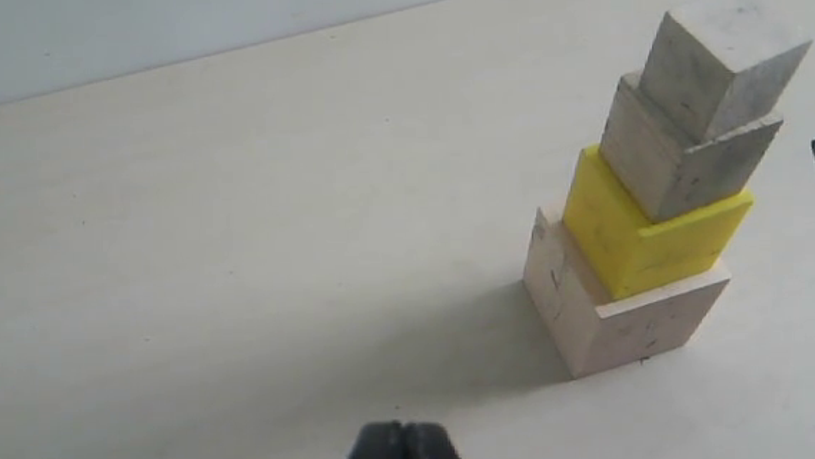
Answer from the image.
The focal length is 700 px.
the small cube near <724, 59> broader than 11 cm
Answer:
no
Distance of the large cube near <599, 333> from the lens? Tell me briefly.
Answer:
38.6 cm or so.
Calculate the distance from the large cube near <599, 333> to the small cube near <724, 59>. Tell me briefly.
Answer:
About 16.9 cm apart.
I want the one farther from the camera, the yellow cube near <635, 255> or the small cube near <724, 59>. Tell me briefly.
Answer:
The yellow cube.
